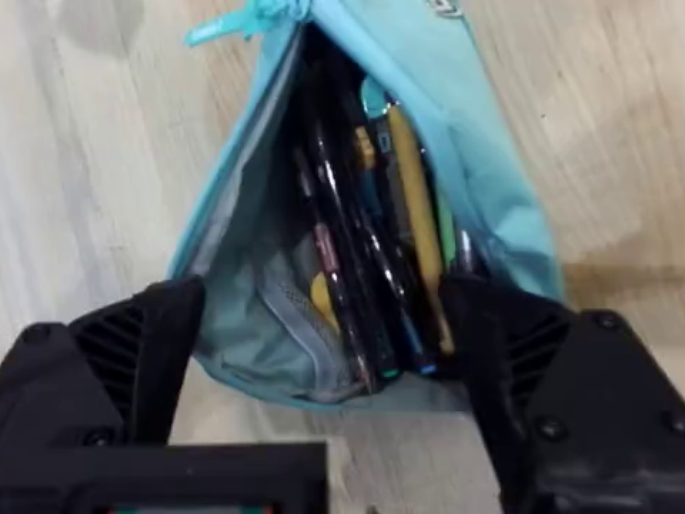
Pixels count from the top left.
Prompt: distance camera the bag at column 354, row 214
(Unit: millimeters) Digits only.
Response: 230

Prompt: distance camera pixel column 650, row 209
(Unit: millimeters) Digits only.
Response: 234

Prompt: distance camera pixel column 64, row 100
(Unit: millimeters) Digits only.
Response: 316

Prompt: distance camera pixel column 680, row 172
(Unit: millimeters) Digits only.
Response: 231

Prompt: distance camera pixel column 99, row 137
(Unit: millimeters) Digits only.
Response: 310

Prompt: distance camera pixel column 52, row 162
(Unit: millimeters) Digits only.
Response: 319

